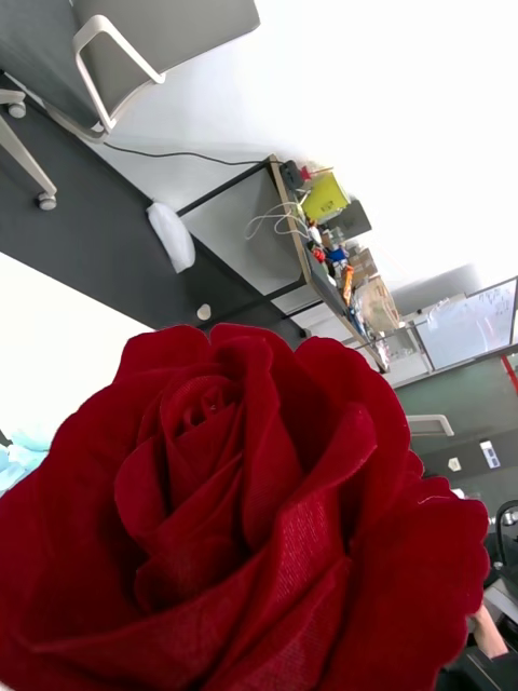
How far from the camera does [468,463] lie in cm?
505.3

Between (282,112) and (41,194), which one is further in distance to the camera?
(282,112)

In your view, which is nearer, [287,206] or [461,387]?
[287,206]

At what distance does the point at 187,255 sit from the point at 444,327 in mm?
2941

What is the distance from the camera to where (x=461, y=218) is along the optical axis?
2.822 metres

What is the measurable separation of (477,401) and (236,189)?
4312 mm

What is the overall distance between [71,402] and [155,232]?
6.511ft

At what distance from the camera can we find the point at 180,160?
2070 millimetres

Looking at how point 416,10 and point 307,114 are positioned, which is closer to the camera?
point 416,10

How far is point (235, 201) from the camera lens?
2387 millimetres

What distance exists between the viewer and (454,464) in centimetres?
511.3

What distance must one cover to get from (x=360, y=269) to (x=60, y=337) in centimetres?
263.8

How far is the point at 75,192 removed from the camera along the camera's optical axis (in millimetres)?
1750

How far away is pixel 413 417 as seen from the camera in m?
2.451

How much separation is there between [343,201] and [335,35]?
79.8 centimetres

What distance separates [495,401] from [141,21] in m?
5.332

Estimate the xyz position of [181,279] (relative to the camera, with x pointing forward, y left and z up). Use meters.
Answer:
(2.324, 0.410, 0.366)

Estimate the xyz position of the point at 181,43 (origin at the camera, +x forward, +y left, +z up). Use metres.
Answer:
(1.119, 0.200, 0.809)

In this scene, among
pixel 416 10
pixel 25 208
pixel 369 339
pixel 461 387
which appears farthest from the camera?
pixel 461 387

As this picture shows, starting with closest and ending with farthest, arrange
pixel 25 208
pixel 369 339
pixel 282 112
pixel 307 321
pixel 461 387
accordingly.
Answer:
pixel 25 208
pixel 282 112
pixel 369 339
pixel 307 321
pixel 461 387

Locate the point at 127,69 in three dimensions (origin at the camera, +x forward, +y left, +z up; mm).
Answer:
(1098, 337, 725)

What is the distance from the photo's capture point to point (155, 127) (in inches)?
74.45

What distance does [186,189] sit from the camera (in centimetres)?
224.9
